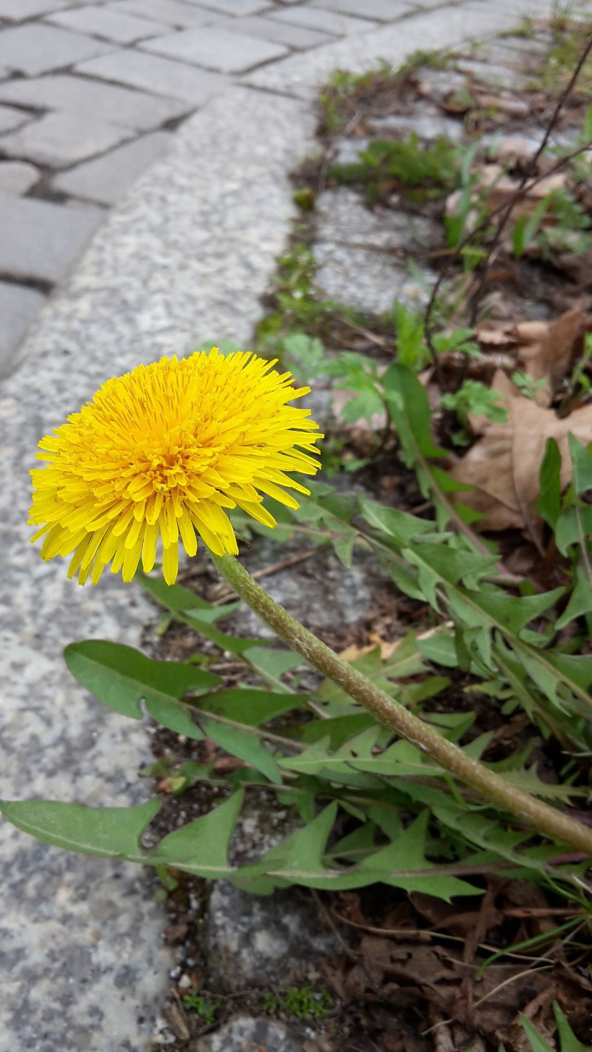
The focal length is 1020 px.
physical length of the dandelion flower near (171, 463):
44 millimetres.
